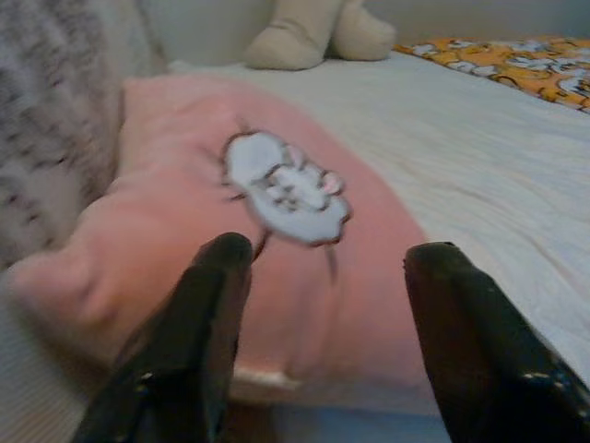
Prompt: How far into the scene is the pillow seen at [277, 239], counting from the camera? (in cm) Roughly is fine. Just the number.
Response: 19

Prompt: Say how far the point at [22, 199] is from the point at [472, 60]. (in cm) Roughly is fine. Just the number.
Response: 133

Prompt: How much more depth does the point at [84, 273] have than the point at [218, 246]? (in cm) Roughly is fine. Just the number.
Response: 4

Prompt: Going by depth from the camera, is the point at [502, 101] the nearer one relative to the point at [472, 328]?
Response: No

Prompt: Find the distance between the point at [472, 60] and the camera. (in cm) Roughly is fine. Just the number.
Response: 119

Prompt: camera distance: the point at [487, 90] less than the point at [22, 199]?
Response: No

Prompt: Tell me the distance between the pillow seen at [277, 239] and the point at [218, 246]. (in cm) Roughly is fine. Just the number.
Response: 8

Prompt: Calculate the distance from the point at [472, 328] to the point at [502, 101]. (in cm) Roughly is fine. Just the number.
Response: 97

